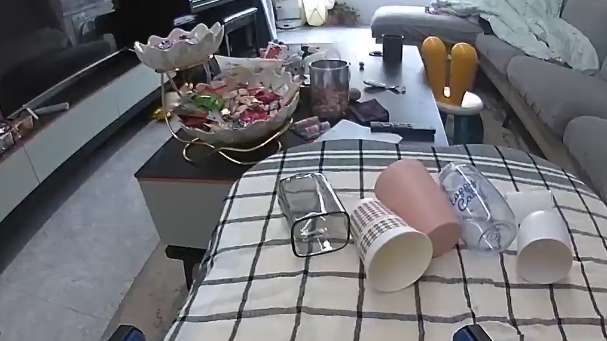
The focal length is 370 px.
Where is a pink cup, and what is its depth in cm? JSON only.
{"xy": [408, 189], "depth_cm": 40.4}
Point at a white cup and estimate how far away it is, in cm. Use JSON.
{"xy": [543, 245], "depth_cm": 32.4}
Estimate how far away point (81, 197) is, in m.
1.493
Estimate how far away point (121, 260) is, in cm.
116.2
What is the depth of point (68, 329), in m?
0.929
